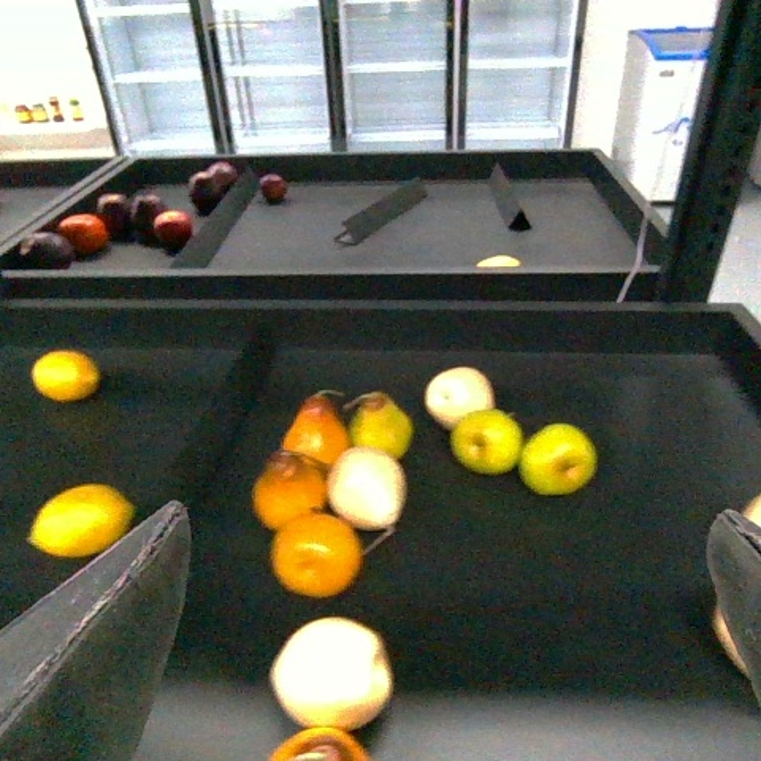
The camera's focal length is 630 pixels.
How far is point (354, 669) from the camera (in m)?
0.440
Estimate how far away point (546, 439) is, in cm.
67.6
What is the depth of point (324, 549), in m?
0.548
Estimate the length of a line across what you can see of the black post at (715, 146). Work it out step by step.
Physical size ≈ 8.0 cm
Opposite edges: (691, 139), (750, 156)
Size in pixels = √((750 − 691)² + (156 − 139)²) = 61 px
